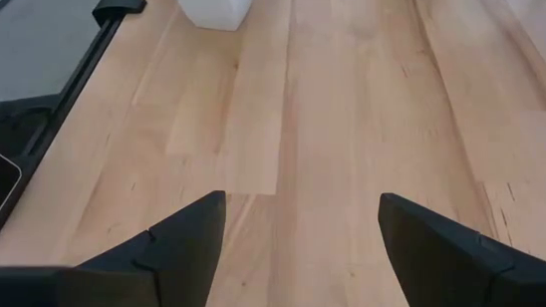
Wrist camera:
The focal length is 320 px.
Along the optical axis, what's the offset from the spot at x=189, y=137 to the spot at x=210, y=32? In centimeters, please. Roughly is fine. 8 centimetres
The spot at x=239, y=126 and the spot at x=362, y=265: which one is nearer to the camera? The spot at x=362, y=265
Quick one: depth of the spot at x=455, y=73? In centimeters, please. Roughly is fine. 28 centimetres
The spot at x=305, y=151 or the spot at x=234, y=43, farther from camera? The spot at x=234, y=43
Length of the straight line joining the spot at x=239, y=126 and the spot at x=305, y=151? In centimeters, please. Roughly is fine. 6 centimetres
